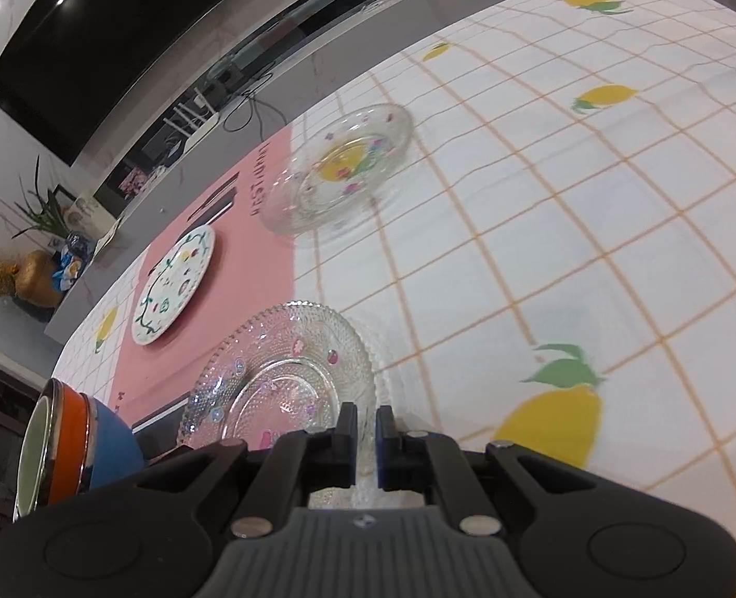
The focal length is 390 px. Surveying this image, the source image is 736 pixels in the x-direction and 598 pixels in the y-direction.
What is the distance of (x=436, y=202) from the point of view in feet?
0.727

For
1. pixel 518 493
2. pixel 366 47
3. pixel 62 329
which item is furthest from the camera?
pixel 62 329

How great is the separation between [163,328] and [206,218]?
0.521 ft

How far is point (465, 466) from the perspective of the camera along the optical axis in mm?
76

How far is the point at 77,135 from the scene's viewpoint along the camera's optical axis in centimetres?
122.2

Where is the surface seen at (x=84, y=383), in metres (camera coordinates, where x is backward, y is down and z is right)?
(-0.438, 0.113, -0.403)

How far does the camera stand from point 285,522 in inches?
2.19

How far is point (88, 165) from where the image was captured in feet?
4.651

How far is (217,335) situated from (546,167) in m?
0.249

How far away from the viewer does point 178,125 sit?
1385 millimetres

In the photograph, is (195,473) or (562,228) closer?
(195,473)

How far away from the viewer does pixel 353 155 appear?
0.307 m

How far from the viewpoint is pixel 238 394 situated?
0.635 ft

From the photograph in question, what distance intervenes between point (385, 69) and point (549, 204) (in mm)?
316

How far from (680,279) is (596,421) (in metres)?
0.069

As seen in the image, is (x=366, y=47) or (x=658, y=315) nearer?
(x=658, y=315)

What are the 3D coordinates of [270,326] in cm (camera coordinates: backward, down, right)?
(-20.4, 1.4, -5.2)

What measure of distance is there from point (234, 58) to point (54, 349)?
207.1 cm

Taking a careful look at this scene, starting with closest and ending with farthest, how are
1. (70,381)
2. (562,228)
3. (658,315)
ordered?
(658,315), (562,228), (70,381)

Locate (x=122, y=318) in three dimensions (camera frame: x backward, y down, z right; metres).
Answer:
(-0.448, 0.021, -0.328)

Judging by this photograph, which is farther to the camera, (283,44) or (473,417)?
(283,44)

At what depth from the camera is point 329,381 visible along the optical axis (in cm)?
17.1

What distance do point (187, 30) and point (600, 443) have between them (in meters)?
1.616
